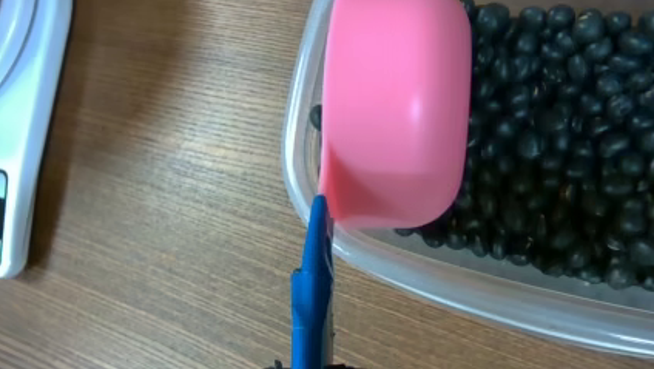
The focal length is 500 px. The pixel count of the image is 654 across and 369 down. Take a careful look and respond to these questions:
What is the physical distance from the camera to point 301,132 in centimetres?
16.3

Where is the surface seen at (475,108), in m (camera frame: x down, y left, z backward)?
(-0.027, -0.054, -0.184)

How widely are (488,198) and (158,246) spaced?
170mm

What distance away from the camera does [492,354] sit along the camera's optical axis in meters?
0.20

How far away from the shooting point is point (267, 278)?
24.0 cm

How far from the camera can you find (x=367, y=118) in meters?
0.12

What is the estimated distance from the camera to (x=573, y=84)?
17.8 cm

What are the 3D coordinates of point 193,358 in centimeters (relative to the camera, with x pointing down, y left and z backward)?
(8.9, 6.8, -24.8)

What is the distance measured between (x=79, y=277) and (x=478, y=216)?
220mm

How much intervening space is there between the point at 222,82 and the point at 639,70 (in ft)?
0.59

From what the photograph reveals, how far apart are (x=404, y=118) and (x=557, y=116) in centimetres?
8.4

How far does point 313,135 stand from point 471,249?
0.07m

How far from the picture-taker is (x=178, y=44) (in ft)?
0.88

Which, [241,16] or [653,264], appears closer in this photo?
[653,264]

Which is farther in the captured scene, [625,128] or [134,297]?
[134,297]

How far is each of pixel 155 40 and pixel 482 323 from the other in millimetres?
218

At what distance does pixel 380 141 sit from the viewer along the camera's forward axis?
4.91 inches

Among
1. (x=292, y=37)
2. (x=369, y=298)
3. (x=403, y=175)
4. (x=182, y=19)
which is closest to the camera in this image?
(x=403, y=175)

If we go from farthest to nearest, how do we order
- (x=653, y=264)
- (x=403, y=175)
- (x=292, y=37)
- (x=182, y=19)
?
(x=182, y=19) > (x=292, y=37) > (x=653, y=264) > (x=403, y=175)

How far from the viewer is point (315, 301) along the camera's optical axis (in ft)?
0.28

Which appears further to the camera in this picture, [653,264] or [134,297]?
[134,297]

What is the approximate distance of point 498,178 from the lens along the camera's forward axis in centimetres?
18.2

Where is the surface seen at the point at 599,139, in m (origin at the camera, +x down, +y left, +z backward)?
(-0.015, -0.095, -0.176)
